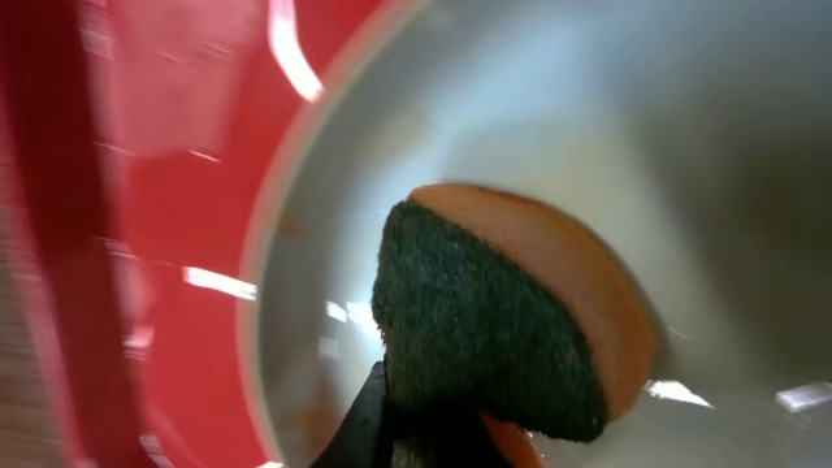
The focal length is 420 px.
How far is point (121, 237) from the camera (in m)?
0.11
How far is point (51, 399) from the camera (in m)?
0.14
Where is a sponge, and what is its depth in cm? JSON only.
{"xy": [512, 323], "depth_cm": 7.9}
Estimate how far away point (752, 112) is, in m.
0.07
